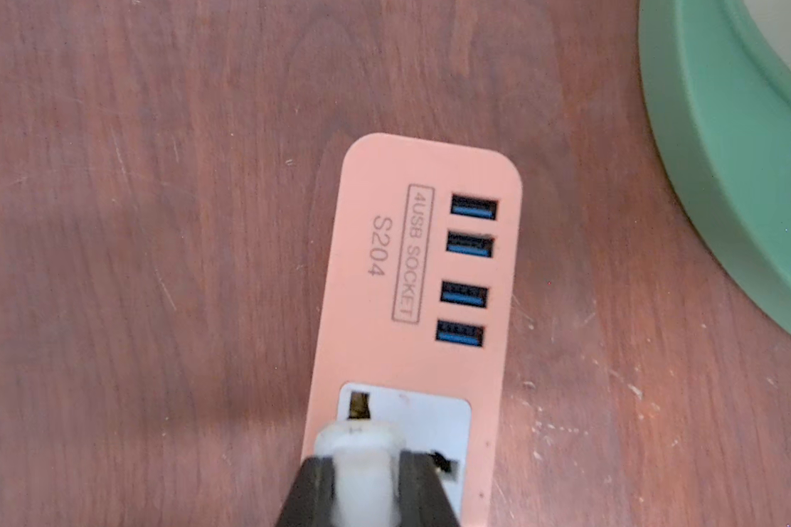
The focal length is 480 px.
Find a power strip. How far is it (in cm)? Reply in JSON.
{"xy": [427, 205], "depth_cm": 16.4}
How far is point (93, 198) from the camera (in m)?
0.162
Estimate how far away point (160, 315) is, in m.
0.158
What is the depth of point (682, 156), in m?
0.156
